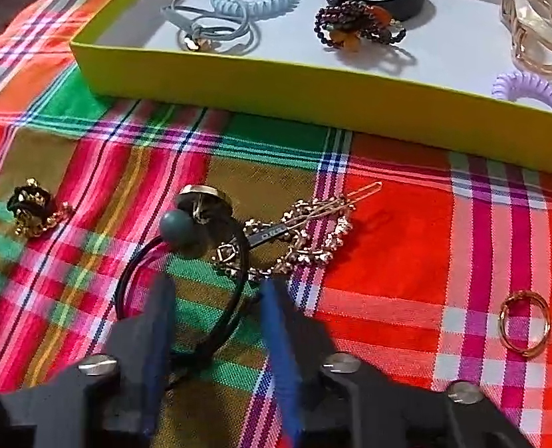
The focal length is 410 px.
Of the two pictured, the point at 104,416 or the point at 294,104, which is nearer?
the point at 104,416

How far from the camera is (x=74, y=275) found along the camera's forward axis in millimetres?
139

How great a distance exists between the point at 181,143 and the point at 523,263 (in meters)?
0.14

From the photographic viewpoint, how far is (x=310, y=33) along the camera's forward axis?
0.20m

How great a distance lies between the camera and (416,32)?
197 millimetres

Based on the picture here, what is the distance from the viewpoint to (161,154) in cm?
16.3

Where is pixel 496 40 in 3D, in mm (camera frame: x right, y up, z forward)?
(129, 98, 191)

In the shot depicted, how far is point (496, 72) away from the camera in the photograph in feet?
0.58

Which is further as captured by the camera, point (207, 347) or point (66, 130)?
point (66, 130)

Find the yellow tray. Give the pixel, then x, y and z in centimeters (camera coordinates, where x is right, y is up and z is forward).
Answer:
(350, 100), at (2.9, 4.6, 14.8)

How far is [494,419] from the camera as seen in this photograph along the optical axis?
0.07m

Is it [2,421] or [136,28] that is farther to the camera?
[136,28]

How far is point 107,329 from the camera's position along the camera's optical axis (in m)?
0.13

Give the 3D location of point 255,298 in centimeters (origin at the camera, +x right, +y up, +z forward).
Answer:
(-0.6, -2.4, 13.0)

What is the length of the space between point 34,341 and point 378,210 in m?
0.13

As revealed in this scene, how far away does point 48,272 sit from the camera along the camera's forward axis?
0.460ft

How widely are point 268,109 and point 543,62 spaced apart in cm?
14.1
